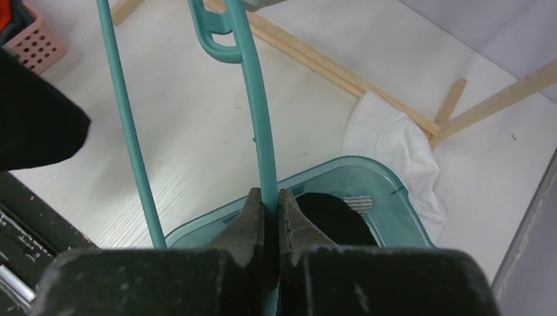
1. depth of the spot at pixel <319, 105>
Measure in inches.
Approximately 21.0 in.
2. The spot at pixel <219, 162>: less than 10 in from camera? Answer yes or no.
No
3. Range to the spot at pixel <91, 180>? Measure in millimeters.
Close to 464 mm.
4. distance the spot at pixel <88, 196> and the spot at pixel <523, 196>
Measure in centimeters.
approx 72.8 cm
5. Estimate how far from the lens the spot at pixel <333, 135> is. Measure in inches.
The depth is 20.5 in.
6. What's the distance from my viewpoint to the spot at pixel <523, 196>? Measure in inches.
The camera is 20.5 in from the spot at pixel <523, 196>.
